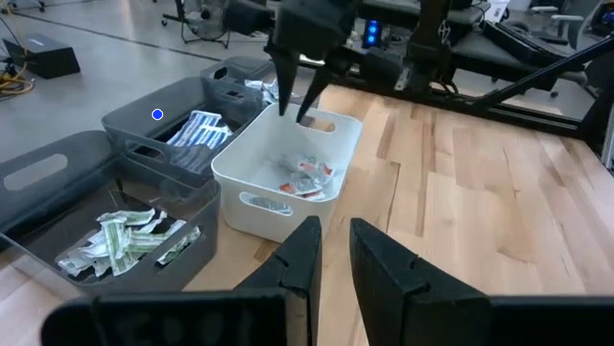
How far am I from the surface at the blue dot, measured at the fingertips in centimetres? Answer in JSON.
{"answer_cm": 38.1}
